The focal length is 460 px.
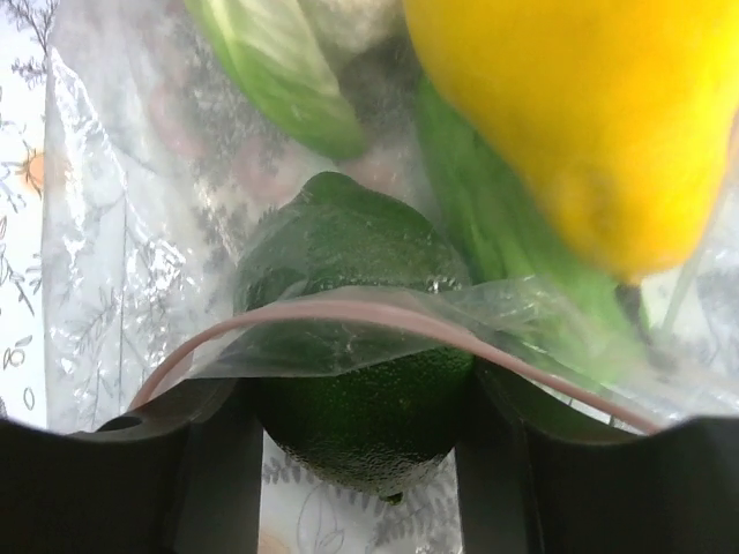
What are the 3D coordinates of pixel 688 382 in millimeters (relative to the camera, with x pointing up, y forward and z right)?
(-35, 155, 110)

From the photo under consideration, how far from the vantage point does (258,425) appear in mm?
111

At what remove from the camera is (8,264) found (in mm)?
177

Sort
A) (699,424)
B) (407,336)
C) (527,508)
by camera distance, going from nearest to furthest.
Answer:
(699,424) → (527,508) → (407,336)

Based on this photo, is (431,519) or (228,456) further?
(431,519)

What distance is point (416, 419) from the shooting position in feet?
0.327

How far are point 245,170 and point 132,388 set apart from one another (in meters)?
0.092

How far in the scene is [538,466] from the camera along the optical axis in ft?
0.217

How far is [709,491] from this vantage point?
38 mm

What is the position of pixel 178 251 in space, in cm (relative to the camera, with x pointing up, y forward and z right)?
(1.2, 17.2, -7.3)

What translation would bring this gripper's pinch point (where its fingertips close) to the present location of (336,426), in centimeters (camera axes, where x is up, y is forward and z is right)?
(-1.2, -5.1, -0.6)

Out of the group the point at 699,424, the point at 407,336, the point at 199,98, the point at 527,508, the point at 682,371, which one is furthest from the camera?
the point at 199,98

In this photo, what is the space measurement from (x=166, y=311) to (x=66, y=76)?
106 mm

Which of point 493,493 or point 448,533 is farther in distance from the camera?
point 448,533

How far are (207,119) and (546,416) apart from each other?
161 mm

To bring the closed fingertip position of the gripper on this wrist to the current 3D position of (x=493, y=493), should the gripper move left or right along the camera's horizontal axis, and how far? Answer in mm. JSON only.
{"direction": "right", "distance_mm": 26}

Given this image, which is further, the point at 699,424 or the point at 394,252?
the point at 394,252

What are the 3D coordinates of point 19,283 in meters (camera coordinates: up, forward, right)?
(-0.001, 0.176, -0.137)

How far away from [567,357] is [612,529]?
0.101 metres

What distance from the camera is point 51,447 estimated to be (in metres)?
0.042

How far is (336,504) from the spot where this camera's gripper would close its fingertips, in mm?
62

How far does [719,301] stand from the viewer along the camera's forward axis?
156mm

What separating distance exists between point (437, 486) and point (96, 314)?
14.2 cm

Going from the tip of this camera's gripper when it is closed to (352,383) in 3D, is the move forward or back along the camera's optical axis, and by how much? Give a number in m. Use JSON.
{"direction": "back", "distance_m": 0.053}

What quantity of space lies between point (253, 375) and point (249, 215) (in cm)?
8.4

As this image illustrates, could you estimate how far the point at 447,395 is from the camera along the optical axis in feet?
0.340

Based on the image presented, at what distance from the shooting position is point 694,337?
15.6cm
